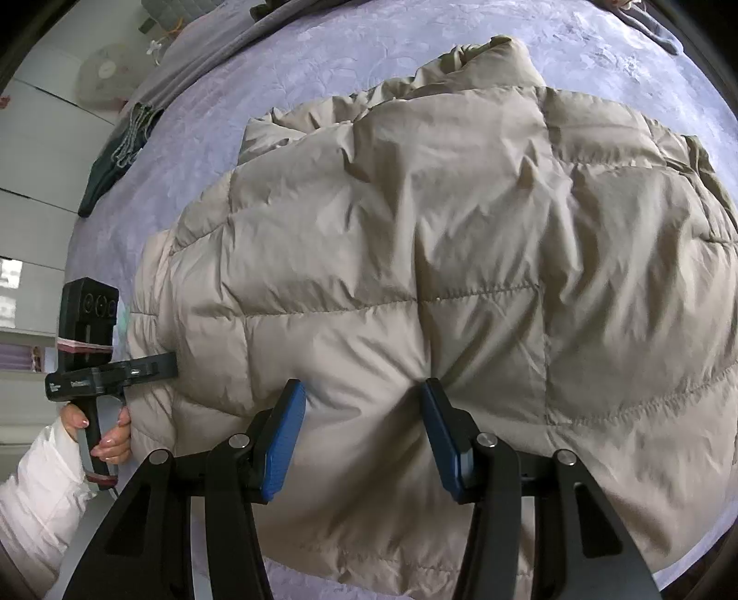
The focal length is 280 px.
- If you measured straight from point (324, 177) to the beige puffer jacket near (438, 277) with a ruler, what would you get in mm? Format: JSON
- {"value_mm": 66}
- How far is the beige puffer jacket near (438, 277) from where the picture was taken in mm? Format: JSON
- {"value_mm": 92}
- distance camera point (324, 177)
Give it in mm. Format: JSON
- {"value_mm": 112}
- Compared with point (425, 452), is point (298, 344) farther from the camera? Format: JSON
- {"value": true}
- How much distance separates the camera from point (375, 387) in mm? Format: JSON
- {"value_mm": 96}
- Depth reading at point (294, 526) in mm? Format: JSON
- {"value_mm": 99}
